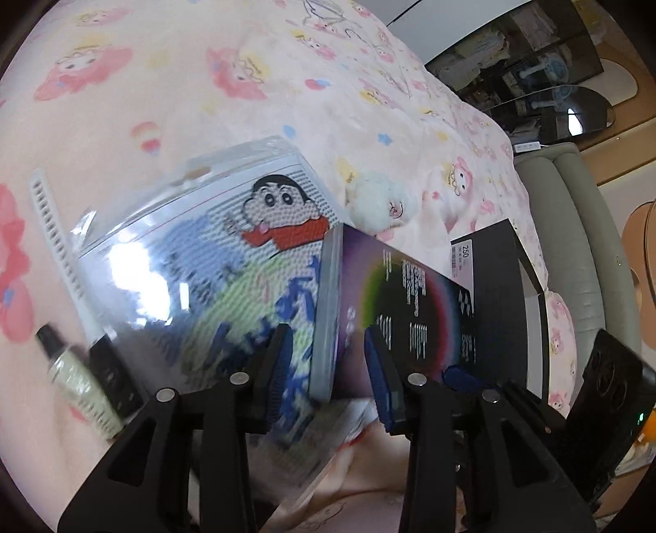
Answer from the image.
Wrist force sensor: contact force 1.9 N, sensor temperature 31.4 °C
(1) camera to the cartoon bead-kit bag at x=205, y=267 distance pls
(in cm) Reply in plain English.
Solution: The cartoon bead-kit bag at x=205, y=267 has a depth from the camera of 13.3 cm.
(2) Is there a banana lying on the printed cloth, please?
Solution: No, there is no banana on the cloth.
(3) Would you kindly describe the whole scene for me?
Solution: The view looks down on a soft, pale pink surface printed with cartoon figures, where a clear plastic bag, a dark printed box and some small items lie close together. Black gripper jaws come in from the bottom of the view. Off to the right are a grey-green padded piece of furniture and some dark, glossy items.
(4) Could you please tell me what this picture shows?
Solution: A black gripper is reaching over a pale pink cartoon-print cloth with a clear bag holding a cartoon picture, a dark box with a rainbow design and a few other small items on it.
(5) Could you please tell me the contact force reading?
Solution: 1.9 N
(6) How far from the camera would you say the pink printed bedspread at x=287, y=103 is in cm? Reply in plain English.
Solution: The camera is separated from the pink printed bedspread at x=287, y=103 by 22.9 cm.
